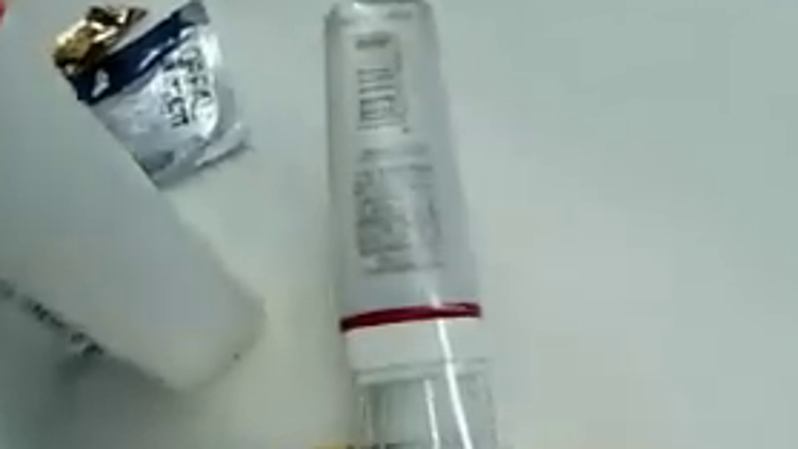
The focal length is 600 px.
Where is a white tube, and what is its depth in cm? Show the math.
Location: (407, 293)
Opposite edges: (336, 266), (469, 248)
Apparent size = sqrt((469 - 336)**2 + (266 - 248)**2) = 134 px
Physical size ~ 2.6 cm
Depth = focal length * physical size / apparent size = 600 * 2.6 / 134 = 11.6 cm
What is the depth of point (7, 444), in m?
0.16
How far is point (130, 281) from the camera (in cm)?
12.3
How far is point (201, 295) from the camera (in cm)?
14.4
